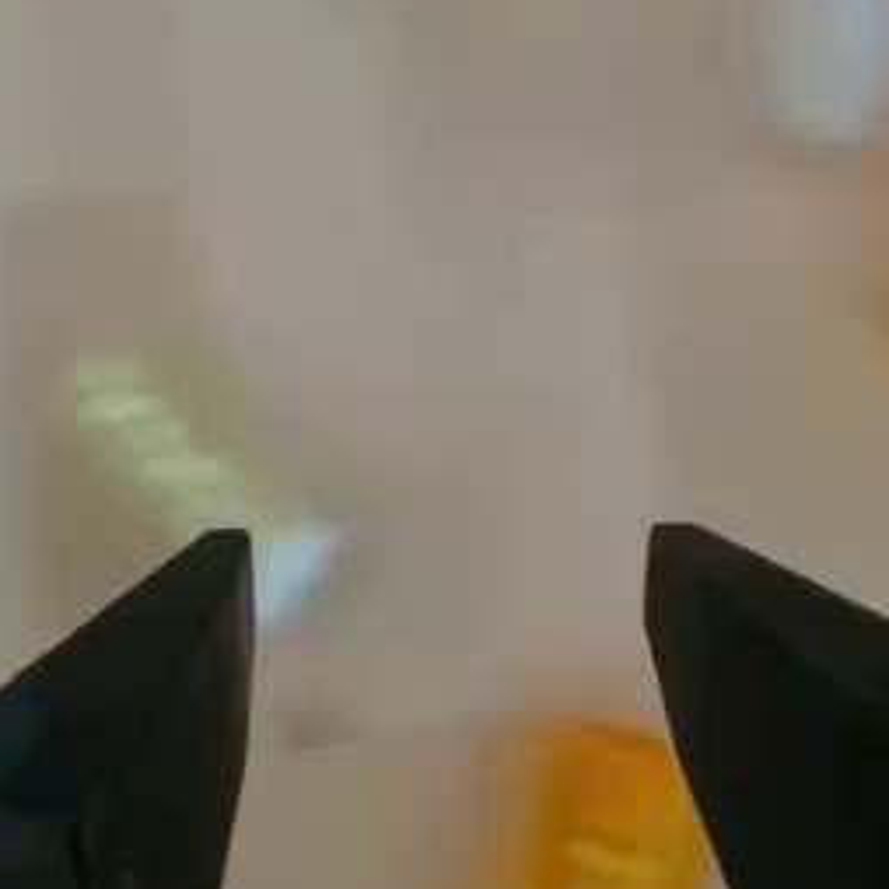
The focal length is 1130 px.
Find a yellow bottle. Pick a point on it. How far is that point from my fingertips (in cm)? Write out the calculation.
Where the fingertips would meet: at (462, 584), depth: about 10.9 cm
Yellow bottle: at (183, 477), depth: about 25.6 cm
Forward = object depth - fingertip depth = 25.6 - 10.9 = 14.7 cm
Right of the fingertips: about -4.9 cm
Down from the fingertips: about 0.1 cm
Total distance = sqrt(forward^2 + right^2 + down^2) = sqrt(14.7^2 + (-4.9)^2 + 0.1^2) = 15.5 cm
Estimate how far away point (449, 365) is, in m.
0.259
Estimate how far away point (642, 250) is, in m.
0.260
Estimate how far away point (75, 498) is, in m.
0.255
